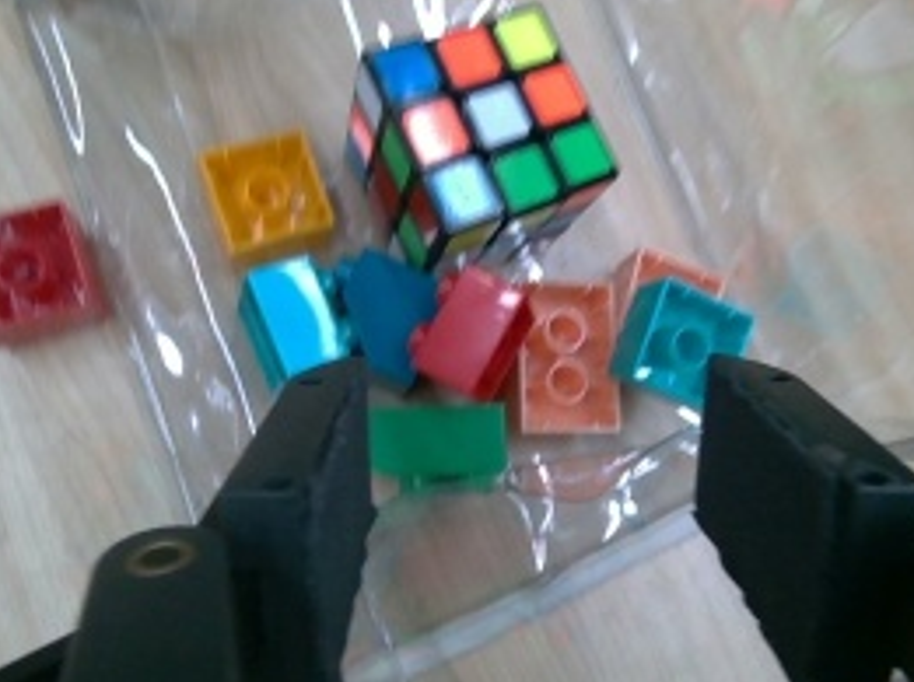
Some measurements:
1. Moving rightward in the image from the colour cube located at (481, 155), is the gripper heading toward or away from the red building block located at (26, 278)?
away from
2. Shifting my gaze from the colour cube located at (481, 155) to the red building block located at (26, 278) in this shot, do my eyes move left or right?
left
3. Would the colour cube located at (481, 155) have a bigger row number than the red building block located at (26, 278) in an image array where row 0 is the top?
no
